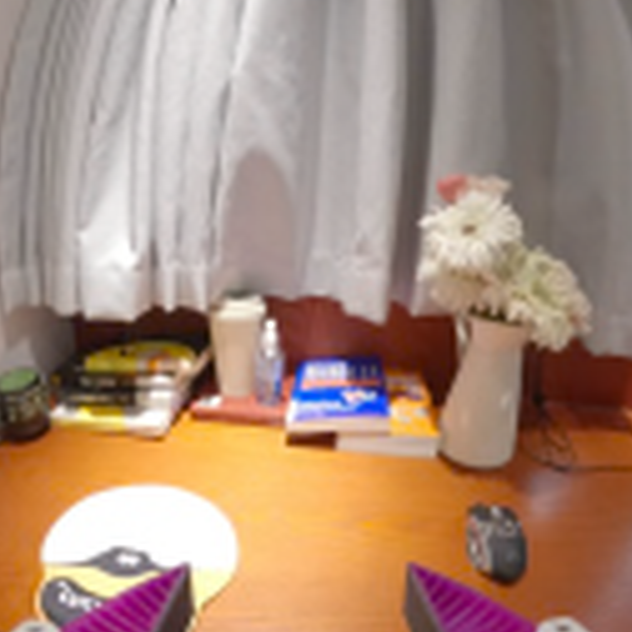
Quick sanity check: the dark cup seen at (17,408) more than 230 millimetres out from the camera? Yes.
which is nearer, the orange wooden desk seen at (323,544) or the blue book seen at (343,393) orange wooden desk
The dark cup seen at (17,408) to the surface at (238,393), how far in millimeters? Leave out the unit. 364
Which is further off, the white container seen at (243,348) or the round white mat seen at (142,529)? white container
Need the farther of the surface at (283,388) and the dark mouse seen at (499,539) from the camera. surface at (283,388)
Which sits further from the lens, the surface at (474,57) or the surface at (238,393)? surface at (238,393)
